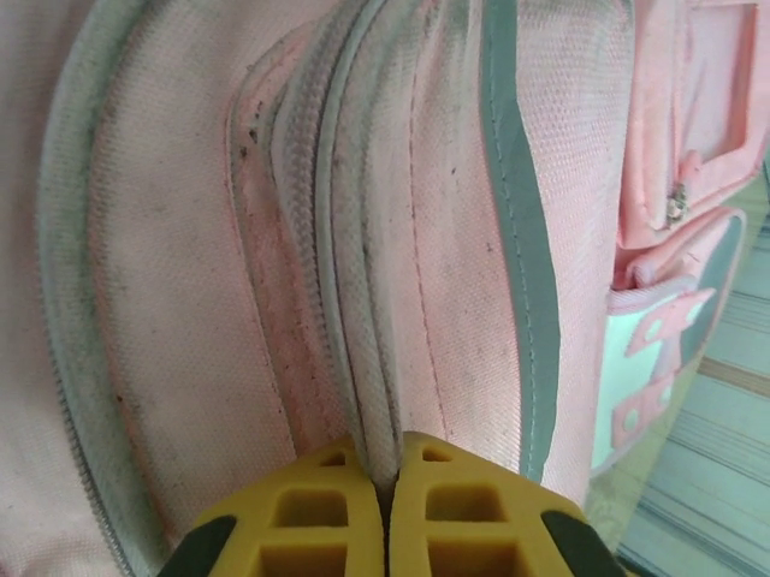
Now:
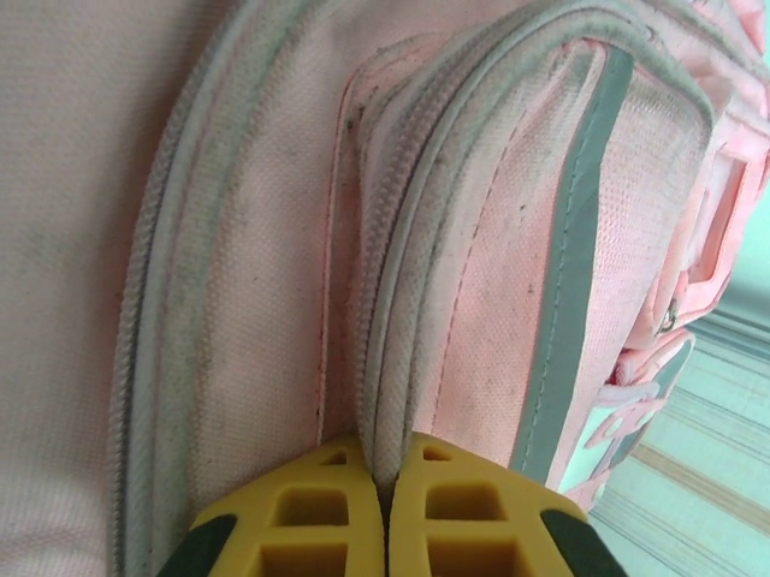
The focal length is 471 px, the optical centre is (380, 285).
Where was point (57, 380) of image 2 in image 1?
out of view
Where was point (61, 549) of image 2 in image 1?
out of view
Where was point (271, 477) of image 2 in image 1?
on the gripper
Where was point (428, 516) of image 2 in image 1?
on the gripper
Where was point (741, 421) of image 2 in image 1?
out of view
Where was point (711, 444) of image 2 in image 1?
out of view
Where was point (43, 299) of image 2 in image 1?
out of view
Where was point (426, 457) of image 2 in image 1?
on the gripper
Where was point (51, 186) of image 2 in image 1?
out of view
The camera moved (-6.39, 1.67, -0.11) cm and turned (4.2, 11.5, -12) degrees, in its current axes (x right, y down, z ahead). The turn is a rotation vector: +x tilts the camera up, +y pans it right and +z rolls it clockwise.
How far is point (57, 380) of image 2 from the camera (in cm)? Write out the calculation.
Match in image 1: out of view, so can't triangulate
Depth ≈ 7.2 cm
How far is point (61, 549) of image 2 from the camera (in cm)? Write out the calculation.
Match in image 1: out of view, so can't triangulate
Depth ≈ 7.8 cm
